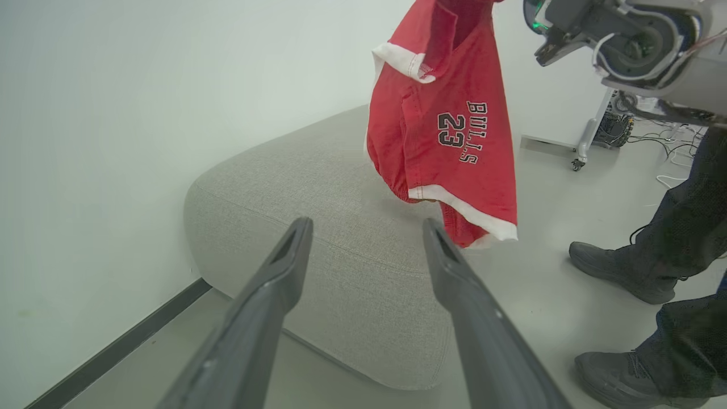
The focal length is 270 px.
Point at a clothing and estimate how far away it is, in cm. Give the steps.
Location: (438, 134)
Edge pixels: (367, 131), (507, 117)
Apparent size = sqrt((507 - 367)^2 + (131 - 117)^2) = 141 px
True size ≈ 15.7 cm
Distance = focal length * true size / apparent size = 270 * 15.7 / 141 = 30.1 cm
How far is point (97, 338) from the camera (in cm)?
48.2
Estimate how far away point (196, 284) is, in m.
0.655
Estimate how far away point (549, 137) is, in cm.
147.5
